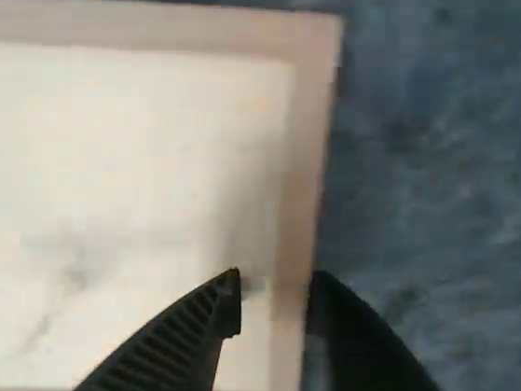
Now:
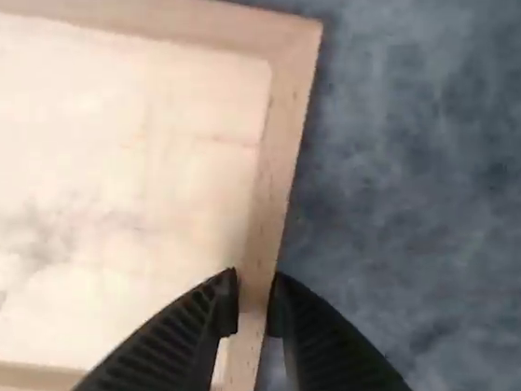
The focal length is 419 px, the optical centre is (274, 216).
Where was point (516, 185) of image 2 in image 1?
[426, 137]
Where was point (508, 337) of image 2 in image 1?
[485, 284]
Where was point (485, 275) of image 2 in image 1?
[434, 231]
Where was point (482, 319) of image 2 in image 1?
[450, 274]
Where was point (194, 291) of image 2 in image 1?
on the gripper
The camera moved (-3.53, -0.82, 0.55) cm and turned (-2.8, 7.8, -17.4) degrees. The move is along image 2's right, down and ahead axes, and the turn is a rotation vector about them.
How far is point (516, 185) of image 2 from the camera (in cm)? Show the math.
Same point in image 1: (426, 137)
Lens distortion: small
With the camera's turn undone = (426, 137) rotated by (2.8, -7.8, 17.4) degrees = (385, 159)
Parallax in x = 385 − 516 = -131 px
Pixels from centre = 385 − 274 = 111 px
Depth = (focal length × move right − pixels from centre × move ahead) ÷ parallax = (419 × (-3.53) − 111 × 0.55) ÷ (-131) = (-1479.07 − 61.05) ÷ (-131) = -1540.12 ÷ (-131) = 11.8 cm
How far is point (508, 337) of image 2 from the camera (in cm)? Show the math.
Same point in image 1: (485, 284)
Lens distortion: small
With the camera's turn undone = (485, 284) rotated by (2.8, -7.8, 17.4) degrees = (392, 308)
Parallax in x = 392 − 508 = -116 px
Pixels from centre = 392 − 274 = 118 px
Depth = (focal length × move right − pixels from centre × move ahead) ÷ parallax = (419 × (-3.53) − 118 × 0.55) ÷ (-116) = (-1479.07 − 64.9) ÷ (-116) = -1543.97 ÷ (-116) = 13.3 cm
